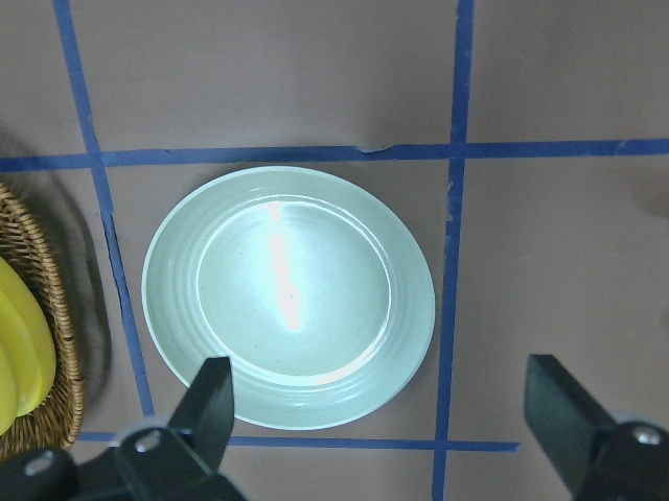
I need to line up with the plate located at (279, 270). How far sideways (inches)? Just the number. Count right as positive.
-2.3
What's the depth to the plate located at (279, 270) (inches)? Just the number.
13.4
